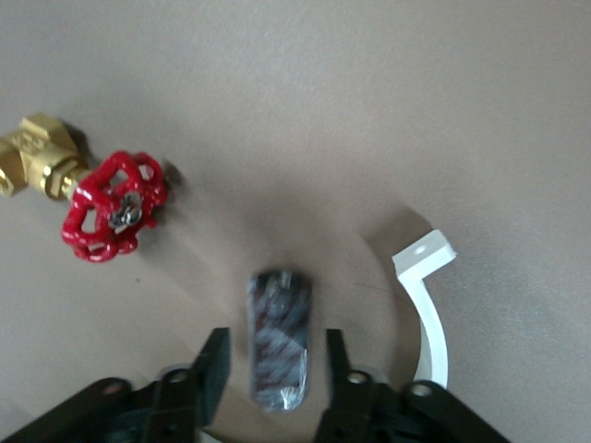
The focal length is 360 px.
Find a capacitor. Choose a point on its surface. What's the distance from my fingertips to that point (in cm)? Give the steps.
Where the fingertips would meet: pixel (275, 360), depth ~ 16.4 cm
Capacitor: pixel (279, 337), depth ~ 16.8 cm
Ahead = object depth - fingertip depth = 16.8 - 16.4 = 0.4 cm
Right of the fingertips ~ 0.1 cm
Down from the fingertips ~ -1.0 cm
Straight-line distance = sqrt(ahead**2 + right**2 + down**2) = sqrt(0.4**2 + 0.1**2 + (-1.0)**2) = 1.1 cm
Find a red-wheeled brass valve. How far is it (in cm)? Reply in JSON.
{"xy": [115, 206], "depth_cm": 14.0}
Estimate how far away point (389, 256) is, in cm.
17.7
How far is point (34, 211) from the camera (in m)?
0.189
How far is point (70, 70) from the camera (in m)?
0.170
